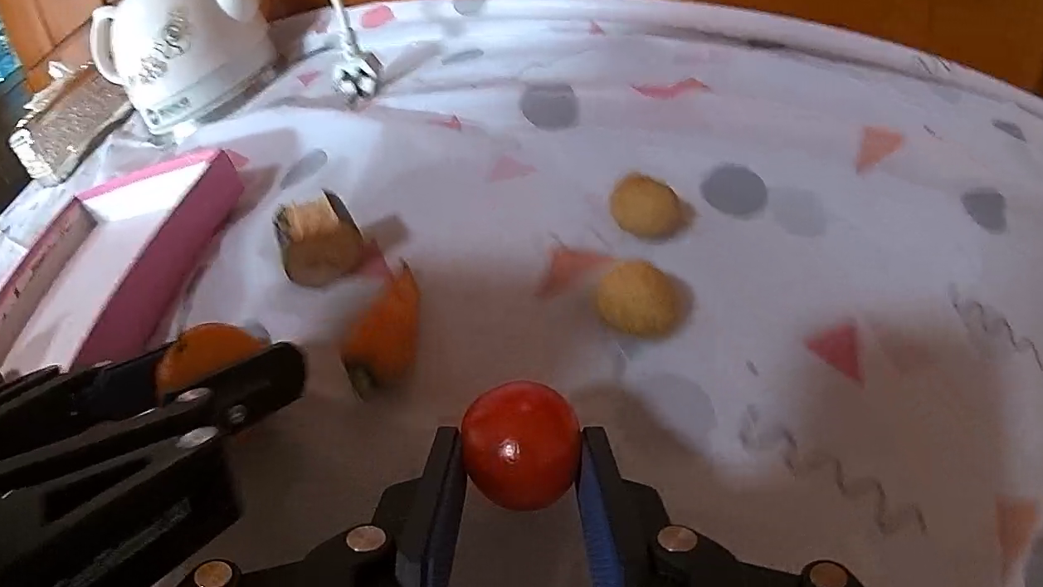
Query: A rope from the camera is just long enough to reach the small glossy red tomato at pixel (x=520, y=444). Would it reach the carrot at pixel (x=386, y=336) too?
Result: no
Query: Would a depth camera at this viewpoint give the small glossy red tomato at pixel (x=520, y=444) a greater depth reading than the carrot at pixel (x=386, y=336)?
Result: no
